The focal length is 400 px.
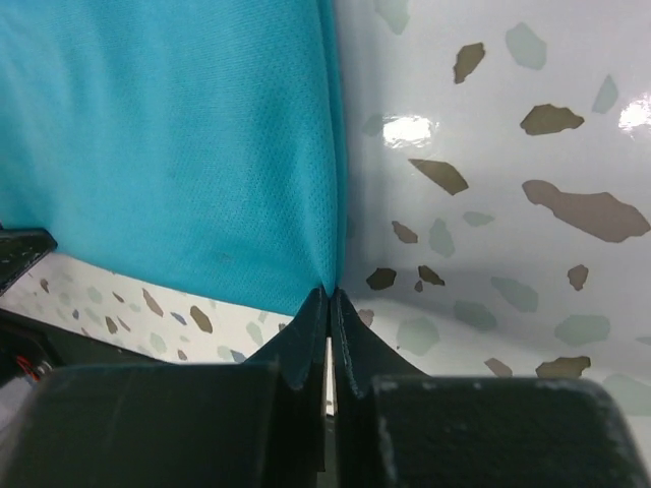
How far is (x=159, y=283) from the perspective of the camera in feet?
0.683

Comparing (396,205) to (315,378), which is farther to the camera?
(396,205)

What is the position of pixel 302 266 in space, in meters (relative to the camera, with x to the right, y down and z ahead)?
(-0.012, 0.006, 0.151)

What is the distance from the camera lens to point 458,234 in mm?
125

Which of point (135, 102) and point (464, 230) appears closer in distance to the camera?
point (464, 230)

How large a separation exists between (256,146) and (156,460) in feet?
0.375

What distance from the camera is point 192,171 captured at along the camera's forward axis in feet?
0.507

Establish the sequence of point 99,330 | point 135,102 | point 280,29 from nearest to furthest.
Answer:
1. point 280,29
2. point 135,102
3. point 99,330

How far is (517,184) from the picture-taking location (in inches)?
4.30

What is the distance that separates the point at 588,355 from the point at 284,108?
0.402 ft

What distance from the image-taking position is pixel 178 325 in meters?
0.242

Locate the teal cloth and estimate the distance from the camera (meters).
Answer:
(173, 142), 0.154 meters

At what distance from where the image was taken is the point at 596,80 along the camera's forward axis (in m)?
0.090

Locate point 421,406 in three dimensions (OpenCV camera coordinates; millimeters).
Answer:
(7, 12, 32)

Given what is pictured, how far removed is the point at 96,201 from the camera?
20.3cm

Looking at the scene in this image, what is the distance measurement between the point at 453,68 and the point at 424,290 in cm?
7.3

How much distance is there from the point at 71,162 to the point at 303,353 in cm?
18.1

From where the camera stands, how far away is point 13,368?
40.6 cm
